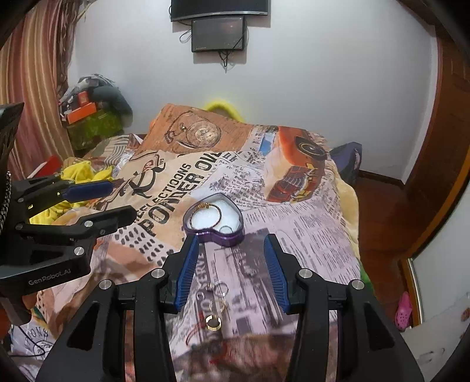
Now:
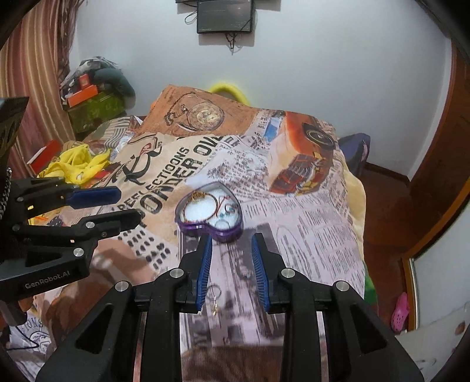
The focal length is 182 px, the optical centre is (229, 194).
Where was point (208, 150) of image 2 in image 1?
[208, 166]
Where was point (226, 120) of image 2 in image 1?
[223, 137]
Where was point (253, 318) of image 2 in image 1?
[259, 310]
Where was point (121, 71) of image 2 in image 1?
[118, 89]
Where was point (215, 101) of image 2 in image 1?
[211, 119]
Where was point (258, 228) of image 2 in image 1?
[258, 233]
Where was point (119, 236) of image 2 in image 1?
[131, 244]
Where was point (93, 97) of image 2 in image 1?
[91, 115]
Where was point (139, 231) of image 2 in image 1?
[149, 240]
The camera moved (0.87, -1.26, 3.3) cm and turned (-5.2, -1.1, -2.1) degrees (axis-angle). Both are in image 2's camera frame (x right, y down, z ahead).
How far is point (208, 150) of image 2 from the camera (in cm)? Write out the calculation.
Match in image 1: (208, 166)
Lens distortion: small
Corrected for the turn = (208, 166) rotated by (5.2, 1.1, 2.1) degrees = (213, 148)
Disparity in x = 213 - 208 = 5 px, too small to triangulate
Depth ≈ 39.9 cm
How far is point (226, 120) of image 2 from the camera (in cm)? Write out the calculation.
Match in image 1: (223, 137)
Lens distortion: small
Corrected for the turn = (223, 137) rotated by (5.2, 1.1, 2.1) degrees = (229, 118)
Disparity in x = 229 - 226 = 3 px, too small to triangulate
Depth ≈ 59.6 cm
